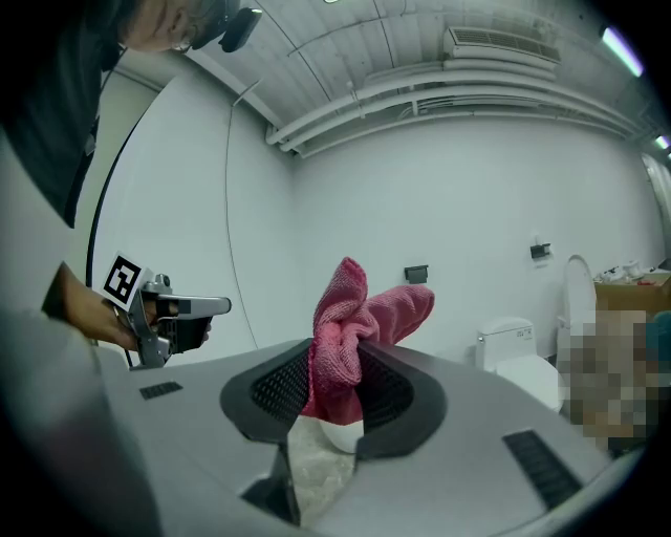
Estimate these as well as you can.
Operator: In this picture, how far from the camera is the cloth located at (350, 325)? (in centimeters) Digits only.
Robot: 10
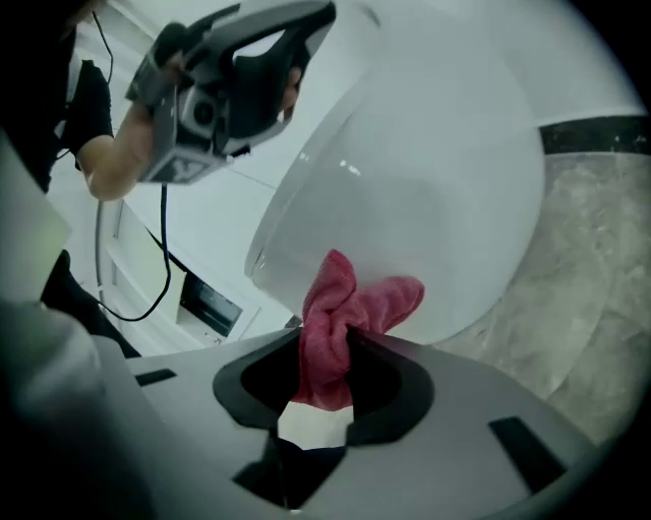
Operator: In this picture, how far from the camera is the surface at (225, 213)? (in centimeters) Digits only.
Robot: 90
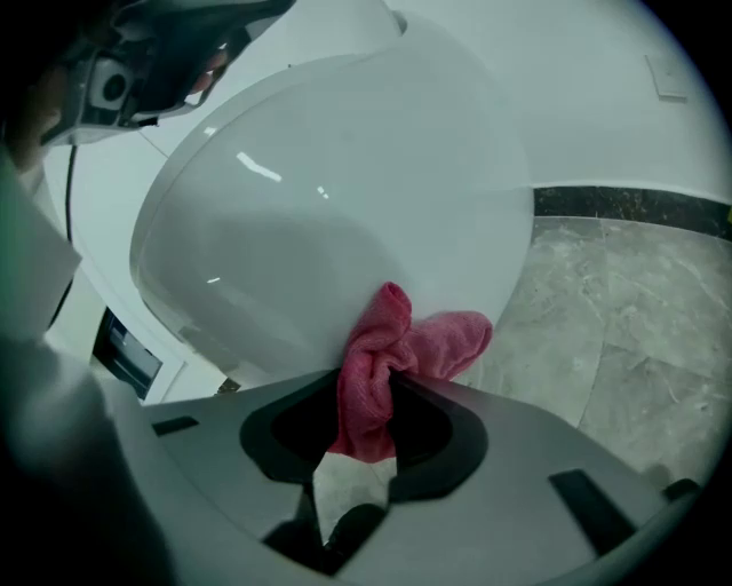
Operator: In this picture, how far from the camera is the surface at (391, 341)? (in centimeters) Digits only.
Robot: 10
